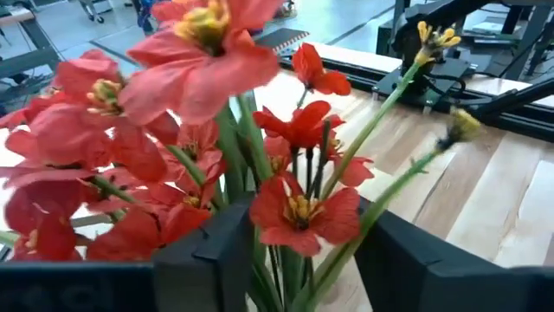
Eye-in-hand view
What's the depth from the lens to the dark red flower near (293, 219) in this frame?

0.087m from the camera.

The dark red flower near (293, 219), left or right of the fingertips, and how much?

It's 0.006m to the left.

